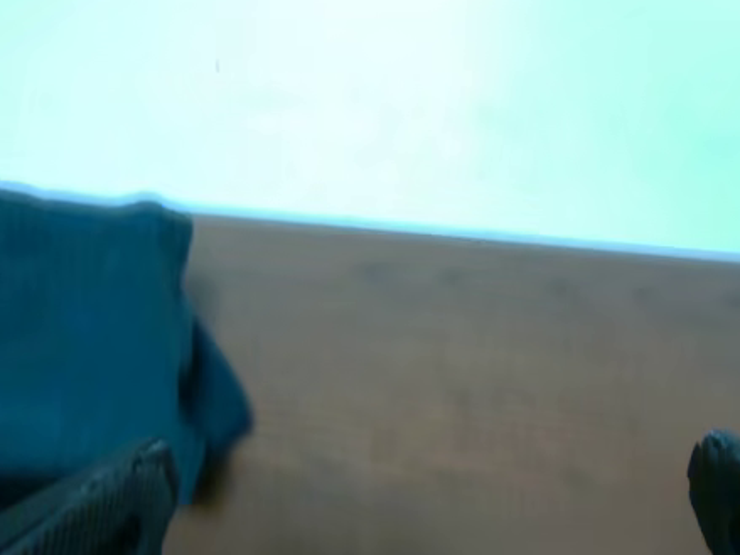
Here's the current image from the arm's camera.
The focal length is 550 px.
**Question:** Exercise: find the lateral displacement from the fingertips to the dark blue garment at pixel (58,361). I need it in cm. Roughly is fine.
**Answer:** 18 cm to the left

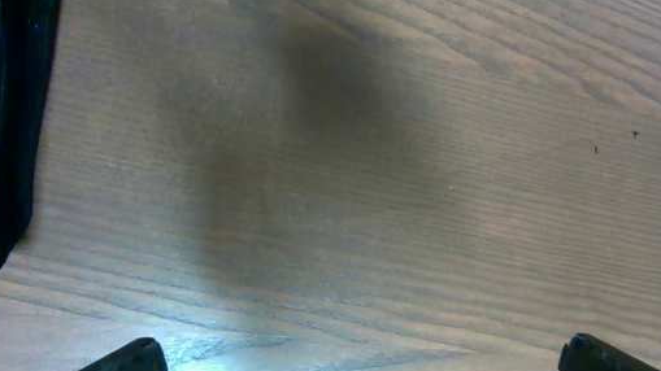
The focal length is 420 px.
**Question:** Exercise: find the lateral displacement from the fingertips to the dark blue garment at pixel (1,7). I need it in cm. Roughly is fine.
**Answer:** 16 cm to the left

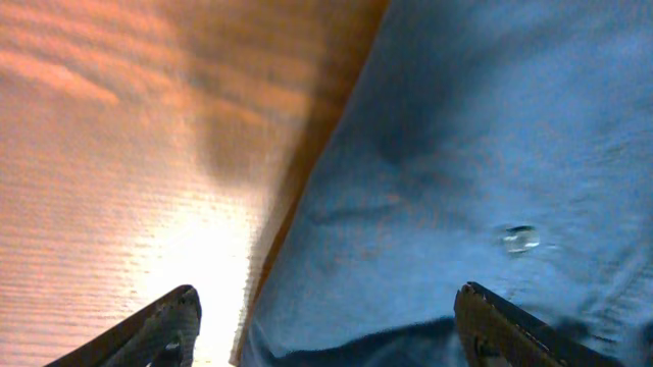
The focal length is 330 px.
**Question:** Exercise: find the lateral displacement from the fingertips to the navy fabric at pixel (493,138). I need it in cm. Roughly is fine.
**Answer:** 10 cm to the right

